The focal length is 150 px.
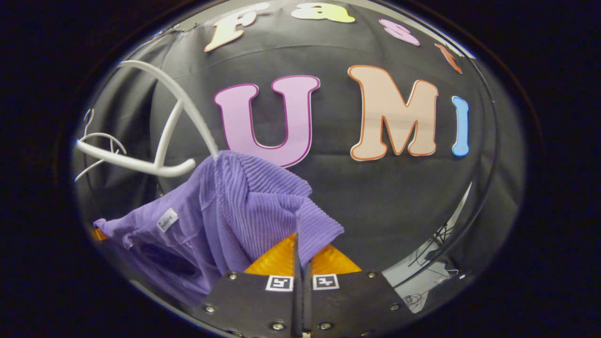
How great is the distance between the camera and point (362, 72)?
0.27 m

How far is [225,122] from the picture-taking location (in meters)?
0.38

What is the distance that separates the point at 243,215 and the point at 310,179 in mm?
296

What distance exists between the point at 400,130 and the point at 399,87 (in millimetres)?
151

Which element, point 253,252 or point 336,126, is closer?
point 253,252

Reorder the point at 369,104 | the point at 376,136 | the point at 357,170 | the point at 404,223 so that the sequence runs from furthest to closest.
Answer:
the point at 404,223
the point at 357,170
the point at 376,136
the point at 369,104

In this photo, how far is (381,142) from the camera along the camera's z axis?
357mm

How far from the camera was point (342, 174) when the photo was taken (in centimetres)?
41.0

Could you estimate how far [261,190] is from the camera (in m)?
0.15

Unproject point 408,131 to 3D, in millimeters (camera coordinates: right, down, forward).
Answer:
(308, -136, 336)

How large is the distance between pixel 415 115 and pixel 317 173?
1.188 ft

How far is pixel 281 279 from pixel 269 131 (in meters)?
0.38

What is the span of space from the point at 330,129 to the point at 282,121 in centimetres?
12.6

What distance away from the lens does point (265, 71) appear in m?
0.31

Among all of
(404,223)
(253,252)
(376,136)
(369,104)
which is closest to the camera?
(253,252)

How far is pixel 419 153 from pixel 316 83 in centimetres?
39.4

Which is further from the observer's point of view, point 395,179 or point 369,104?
point 395,179

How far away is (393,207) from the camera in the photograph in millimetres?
439

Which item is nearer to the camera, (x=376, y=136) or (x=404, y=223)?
(x=376, y=136)

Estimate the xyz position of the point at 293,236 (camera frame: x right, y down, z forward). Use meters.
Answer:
(-0.007, 0.068, 0.128)

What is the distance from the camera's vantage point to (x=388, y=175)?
0.40 meters

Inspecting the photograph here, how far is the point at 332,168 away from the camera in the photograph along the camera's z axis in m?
0.41

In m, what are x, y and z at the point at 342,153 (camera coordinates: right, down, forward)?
(0.109, -0.059, 0.386)
